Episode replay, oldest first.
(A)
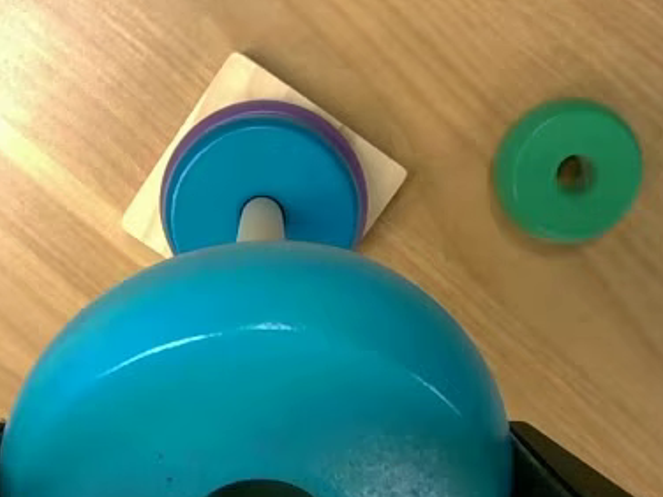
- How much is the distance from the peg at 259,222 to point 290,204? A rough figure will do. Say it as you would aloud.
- Thirty-one millimetres
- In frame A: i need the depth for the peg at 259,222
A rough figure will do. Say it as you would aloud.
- Two hundred six millimetres
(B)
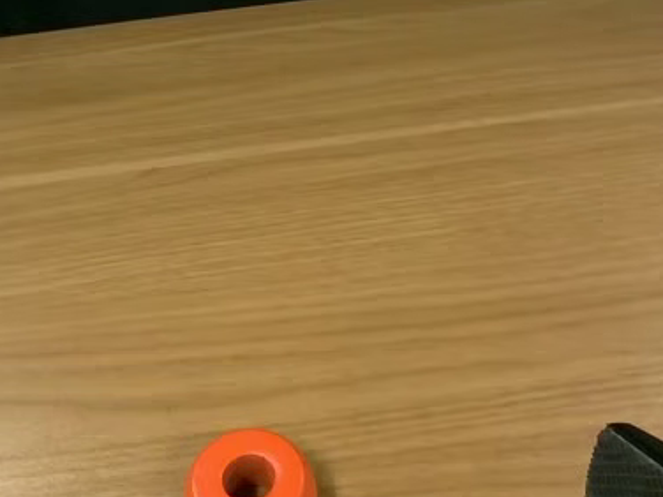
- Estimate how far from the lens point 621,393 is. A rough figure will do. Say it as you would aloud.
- Two hundred seventy-six millimetres
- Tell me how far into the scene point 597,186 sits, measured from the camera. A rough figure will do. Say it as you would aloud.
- Three hundred seventy-four millimetres
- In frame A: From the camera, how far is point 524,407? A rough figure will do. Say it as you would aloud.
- Three hundred twenty-five millimetres
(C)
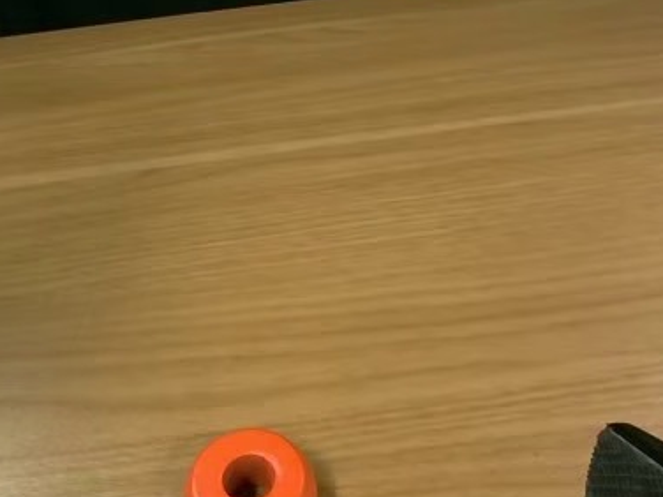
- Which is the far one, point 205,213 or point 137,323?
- Point 205,213
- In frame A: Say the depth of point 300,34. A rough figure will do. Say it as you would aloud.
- Two hundred seventy-five millimetres
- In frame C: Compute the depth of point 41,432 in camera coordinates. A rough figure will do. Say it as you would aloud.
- Two hundred sixty-two millimetres
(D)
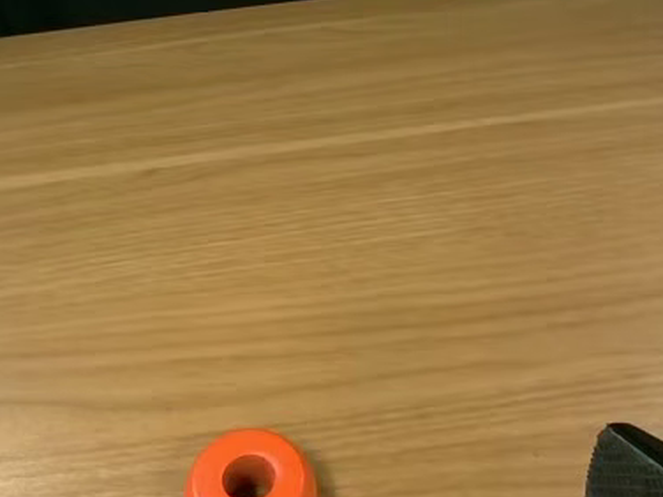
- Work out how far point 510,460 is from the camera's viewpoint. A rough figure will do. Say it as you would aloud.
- Two hundred fifty-four millimetres
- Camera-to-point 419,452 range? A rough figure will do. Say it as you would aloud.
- Two hundred fifty-seven millimetres
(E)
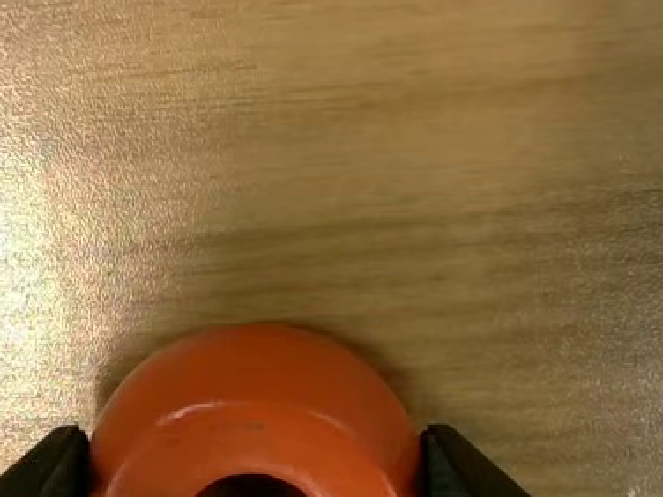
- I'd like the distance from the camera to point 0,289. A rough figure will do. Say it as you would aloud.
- Ninety-two millimetres
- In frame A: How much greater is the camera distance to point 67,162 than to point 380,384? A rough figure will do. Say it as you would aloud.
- One hundred ninety-nine millimetres
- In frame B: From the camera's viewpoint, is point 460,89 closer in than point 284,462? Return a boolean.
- False
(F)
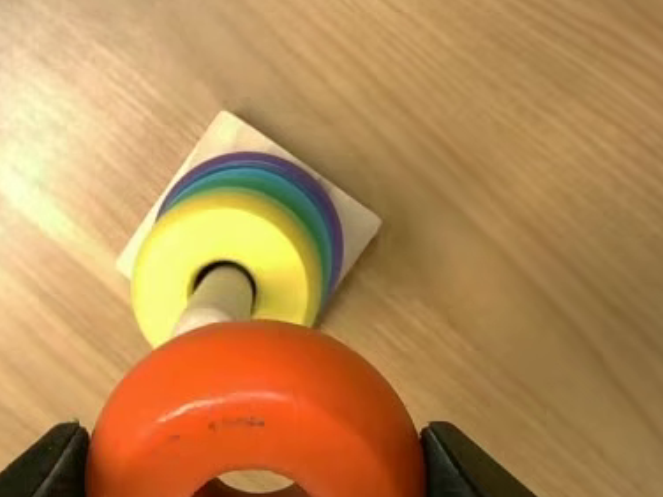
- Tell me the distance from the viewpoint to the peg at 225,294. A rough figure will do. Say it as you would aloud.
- One hundred sixty-three millimetres
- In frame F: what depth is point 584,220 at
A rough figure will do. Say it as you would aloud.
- Three hundred twenty-three millimetres
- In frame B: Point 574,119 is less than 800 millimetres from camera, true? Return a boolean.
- True
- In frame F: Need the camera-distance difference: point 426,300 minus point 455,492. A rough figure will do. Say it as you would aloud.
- Two hundred forty-two millimetres
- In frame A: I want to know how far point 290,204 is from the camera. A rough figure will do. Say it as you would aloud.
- Two hundred thirty-five millimetres
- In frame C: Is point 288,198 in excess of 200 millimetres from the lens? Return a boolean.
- True
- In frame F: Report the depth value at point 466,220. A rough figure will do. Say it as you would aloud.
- Three hundred eighteen millimetres
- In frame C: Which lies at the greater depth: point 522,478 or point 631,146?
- Point 631,146
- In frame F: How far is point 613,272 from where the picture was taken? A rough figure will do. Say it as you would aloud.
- Three hundred twenty-seven millimetres
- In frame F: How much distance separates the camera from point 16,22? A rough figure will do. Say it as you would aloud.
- Two hundred ninety millimetres
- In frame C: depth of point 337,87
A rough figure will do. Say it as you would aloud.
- Four hundred sixty-six millimetres
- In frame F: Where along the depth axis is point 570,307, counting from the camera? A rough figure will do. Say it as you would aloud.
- Three hundred twenty-seven millimetres
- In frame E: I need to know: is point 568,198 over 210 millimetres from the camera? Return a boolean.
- False
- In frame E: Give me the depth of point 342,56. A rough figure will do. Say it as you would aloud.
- Eighty-five millimetres
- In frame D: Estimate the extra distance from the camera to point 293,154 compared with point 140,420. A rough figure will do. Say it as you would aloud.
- One hundred forty millimetres
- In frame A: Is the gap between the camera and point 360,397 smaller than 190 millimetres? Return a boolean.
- True
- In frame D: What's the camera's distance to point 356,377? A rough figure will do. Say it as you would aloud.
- Two hundred eighty-two millimetres
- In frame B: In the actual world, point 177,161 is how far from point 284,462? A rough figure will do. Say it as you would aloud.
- Two hundred twenty-seven millimetres
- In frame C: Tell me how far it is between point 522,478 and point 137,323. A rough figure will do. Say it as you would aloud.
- One hundred seventy millimetres
